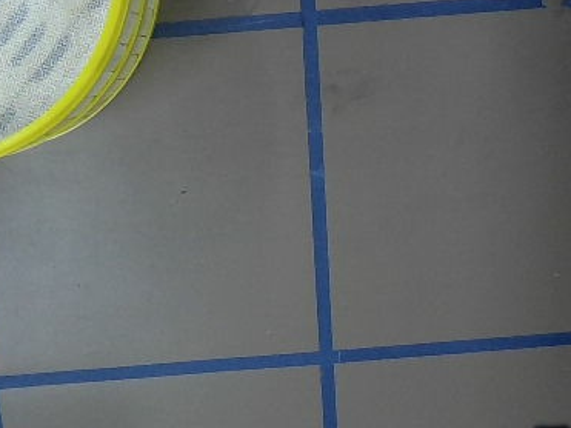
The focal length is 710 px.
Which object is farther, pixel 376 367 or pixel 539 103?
pixel 376 367

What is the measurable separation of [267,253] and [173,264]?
66 mm

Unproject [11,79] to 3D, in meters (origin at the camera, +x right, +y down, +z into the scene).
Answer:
(-0.147, -0.072, 0.374)

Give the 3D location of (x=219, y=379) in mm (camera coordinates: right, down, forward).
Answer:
(-48, 119, 518)

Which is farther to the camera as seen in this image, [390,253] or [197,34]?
[390,253]

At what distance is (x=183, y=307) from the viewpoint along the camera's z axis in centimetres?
50.3

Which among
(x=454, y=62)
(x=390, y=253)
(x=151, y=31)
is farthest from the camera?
(x=390, y=253)

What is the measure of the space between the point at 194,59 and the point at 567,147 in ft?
0.846

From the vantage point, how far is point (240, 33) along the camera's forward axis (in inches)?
17.99

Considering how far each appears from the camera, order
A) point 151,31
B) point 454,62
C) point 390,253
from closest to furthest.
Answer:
1. point 151,31
2. point 454,62
3. point 390,253

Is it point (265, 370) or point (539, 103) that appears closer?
point (539, 103)

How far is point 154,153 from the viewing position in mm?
474

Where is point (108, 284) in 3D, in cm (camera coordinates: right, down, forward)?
(-12.4, 4.9, 49.6)

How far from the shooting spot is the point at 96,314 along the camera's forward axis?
0.502m

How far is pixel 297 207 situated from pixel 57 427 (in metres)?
0.239

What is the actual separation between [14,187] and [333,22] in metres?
0.240

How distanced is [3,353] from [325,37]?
12.42 inches

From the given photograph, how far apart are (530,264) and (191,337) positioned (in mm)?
244

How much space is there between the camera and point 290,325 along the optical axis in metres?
0.510

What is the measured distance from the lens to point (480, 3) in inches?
18.10

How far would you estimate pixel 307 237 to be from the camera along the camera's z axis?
0.494m

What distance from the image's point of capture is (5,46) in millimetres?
369

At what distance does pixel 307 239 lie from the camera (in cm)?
49.5
